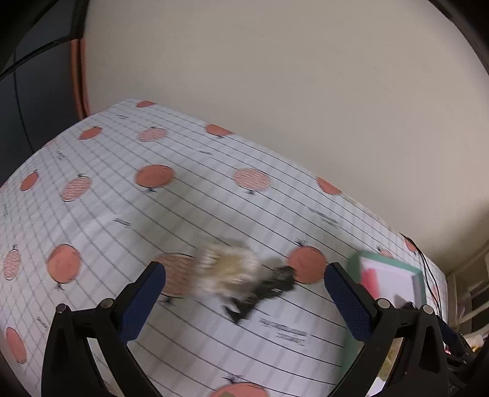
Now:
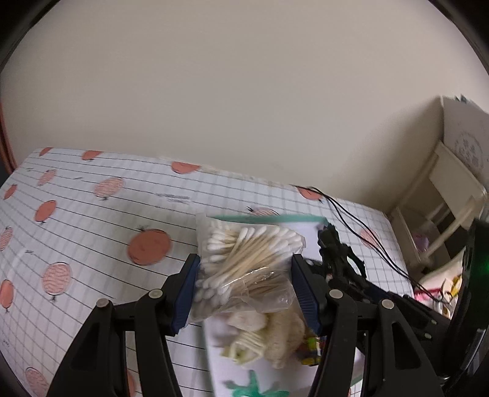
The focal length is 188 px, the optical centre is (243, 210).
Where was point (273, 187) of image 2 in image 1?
[391, 231]
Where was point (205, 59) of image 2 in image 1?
[376, 94]
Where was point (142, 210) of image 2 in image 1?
[298, 222]
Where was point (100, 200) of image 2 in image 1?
[244, 192]
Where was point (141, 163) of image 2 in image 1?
[286, 165]
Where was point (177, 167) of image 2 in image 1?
[322, 184]
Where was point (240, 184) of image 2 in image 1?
[371, 221]
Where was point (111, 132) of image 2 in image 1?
[246, 115]
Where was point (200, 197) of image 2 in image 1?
[345, 224]
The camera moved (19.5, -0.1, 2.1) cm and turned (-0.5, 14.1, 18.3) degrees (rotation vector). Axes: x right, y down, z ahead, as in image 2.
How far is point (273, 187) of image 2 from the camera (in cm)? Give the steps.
In image 1: (391, 231)
Lens distortion: too large to triangulate
Depth ≈ 40.6 cm
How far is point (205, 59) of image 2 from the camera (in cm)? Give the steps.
In image 1: (376, 94)
Lens distortion: too large to triangulate
Depth ≈ 28.7 cm
